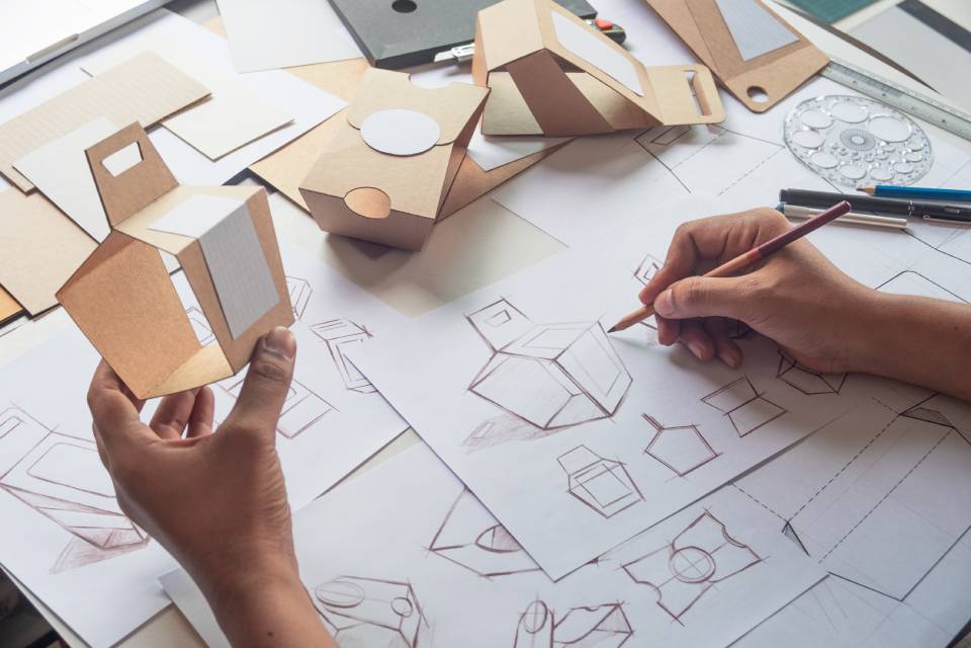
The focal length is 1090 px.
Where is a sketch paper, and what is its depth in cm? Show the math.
Location: (590, 400)
Opposite edges: (359, 368), (849, 408)
Span in the image = sqrt((849 - 359)^2 + (408 - 368)^2) = 492 px
True span: about 28.6 cm
Depth = focal length * true span / span in the image = 1090 * 28.6 / 492 = 63.4 cm
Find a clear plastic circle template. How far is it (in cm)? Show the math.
Location: (858, 142)
Opposite edges: (785, 124), (933, 160)
Span in the image = sqrt((933 - 785)^2 + (160 - 124)^2) = 152 px
True span: about 11.0 cm
Depth = focal length * true span / span in the image = 1090 * 11.0 / 152 = 78.9 cm
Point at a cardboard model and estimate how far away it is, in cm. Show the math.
Location: (147, 290)
Opposite edges: (137, 124), (201, 383)
Span in the image = sqrt((201 - 137)^2 + (383 - 124)^2) = 267 px
True span: about 13.4 cm
Depth = focal length * true span / span in the image = 1090 * 13.4 / 267 = 54.7 cm
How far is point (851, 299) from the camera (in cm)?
65.0
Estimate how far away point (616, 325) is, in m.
0.67
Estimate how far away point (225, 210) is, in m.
0.53
